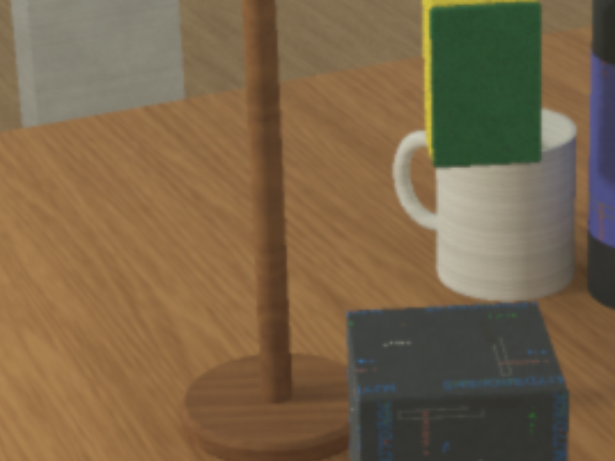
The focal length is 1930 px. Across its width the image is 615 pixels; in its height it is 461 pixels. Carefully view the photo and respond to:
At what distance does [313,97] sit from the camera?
147.9 centimetres

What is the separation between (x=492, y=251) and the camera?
3.719ft

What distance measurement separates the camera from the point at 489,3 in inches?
39.81

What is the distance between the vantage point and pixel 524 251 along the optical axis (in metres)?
1.132

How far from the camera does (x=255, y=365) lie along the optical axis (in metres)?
1.052

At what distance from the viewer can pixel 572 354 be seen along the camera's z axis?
108.1cm

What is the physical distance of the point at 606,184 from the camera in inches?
43.46

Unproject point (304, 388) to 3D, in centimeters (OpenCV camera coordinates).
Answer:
(-0.2, 8.4, 102.6)

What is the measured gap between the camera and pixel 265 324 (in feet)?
3.266

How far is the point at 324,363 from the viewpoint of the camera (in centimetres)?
105.2
